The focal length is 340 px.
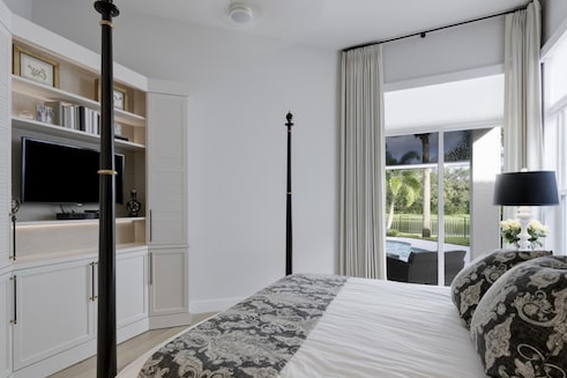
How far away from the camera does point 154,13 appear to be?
359 cm

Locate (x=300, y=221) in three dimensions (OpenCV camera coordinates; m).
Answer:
(0.20, 0.40, 4.11)

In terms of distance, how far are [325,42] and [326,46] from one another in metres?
0.11

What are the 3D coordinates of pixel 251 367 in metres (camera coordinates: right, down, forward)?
(-0.10, 0.53, 1.00)

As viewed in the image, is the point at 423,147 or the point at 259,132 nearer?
the point at 259,132

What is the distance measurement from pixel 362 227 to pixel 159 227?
2.28m

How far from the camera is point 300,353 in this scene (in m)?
1.13

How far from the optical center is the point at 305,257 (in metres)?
4.10

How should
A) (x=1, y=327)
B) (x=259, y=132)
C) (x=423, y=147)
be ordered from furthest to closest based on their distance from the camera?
(x=423, y=147) > (x=259, y=132) > (x=1, y=327)

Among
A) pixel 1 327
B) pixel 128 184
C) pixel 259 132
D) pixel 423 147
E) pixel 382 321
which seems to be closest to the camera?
pixel 382 321

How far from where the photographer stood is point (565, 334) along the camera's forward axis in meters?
0.92

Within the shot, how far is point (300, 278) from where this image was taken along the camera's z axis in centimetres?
231

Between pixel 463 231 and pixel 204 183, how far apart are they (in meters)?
3.34

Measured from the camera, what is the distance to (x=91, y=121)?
9.26 ft

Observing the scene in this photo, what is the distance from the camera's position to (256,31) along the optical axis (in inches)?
157

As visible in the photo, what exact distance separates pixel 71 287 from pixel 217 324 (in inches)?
65.8

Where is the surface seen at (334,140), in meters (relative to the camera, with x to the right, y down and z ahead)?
(0.61, -0.58, 4.28)

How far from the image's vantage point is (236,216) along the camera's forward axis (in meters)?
3.89

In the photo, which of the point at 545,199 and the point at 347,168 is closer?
the point at 545,199

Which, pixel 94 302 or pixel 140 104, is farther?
pixel 140 104

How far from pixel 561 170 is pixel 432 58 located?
5.57 feet

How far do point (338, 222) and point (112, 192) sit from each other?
326 centimetres

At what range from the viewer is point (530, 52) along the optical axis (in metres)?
3.37
